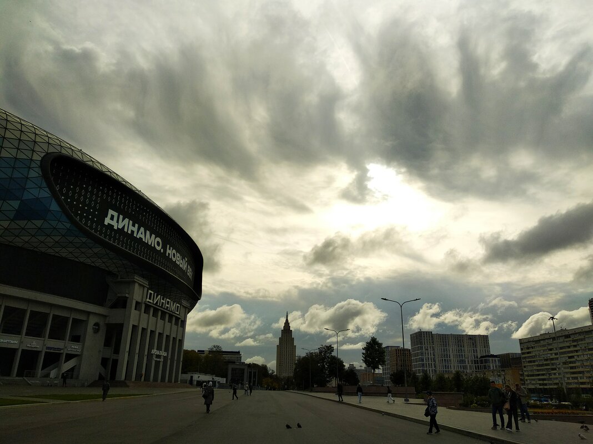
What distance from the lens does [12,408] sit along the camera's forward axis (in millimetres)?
18219

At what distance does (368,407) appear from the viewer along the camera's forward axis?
27.7 m

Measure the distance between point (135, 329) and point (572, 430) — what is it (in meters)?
62.6

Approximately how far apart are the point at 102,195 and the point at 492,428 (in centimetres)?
6060

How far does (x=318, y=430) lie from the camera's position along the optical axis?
45.1 feet

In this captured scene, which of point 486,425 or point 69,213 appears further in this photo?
point 69,213

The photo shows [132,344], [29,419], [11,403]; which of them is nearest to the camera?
[29,419]

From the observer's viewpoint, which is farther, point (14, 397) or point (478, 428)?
point (14, 397)

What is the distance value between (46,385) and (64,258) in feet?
59.0

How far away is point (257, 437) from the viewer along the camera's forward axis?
38.4ft

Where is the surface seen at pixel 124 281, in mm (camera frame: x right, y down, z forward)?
(-28369, 9867, 63438)

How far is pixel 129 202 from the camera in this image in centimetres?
6538

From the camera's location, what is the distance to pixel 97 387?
51062 millimetres

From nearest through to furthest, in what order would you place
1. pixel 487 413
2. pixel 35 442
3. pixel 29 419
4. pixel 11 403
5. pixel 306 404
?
pixel 35 442 < pixel 29 419 < pixel 11 403 < pixel 487 413 < pixel 306 404

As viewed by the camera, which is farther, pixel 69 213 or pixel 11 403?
pixel 69 213

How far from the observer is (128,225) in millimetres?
64500

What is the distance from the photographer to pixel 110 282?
6359cm

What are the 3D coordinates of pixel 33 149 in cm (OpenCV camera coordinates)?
(-3474, -954, 5094)

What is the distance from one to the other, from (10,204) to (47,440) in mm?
51213

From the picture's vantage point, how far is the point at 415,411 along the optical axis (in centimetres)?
2409

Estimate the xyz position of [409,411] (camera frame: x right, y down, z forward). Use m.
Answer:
(7.14, 11.97, 24.38)

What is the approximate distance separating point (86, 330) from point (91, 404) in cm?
3880

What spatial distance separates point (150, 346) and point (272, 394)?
83.1ft
